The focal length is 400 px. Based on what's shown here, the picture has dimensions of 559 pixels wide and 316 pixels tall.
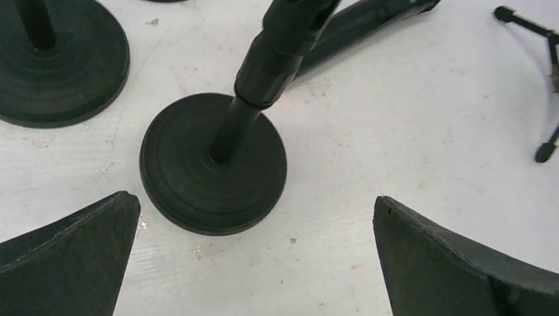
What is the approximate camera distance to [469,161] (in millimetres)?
396

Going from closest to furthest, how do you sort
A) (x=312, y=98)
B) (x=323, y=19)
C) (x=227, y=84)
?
(x=323, y=19)
(x=227, y=84)
(x=312, y=98)

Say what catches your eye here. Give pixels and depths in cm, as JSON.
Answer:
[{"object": "round-base stand", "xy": [209, 164], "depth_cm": 28.9}]

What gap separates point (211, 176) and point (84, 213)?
171 mm

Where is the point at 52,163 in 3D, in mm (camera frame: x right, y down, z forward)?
(-154, 4, 268)

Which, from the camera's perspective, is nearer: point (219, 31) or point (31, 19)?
point (31, 19)

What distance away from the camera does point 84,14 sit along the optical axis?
0.972 feet

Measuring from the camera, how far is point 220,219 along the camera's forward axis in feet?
0.923

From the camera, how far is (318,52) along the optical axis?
0.348 m

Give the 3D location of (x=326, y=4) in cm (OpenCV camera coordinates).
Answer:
(1.7, -5.4, 14.2)

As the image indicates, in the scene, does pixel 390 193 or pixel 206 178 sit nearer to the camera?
pixel 206 178

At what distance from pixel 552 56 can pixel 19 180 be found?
0.545 meters

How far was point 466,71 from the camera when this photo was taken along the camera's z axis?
443mm

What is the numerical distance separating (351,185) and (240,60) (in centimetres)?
14.3

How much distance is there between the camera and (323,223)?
32.0 cm

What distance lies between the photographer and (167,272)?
268mm

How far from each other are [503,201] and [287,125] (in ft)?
0.743

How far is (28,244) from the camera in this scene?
0.091 metres
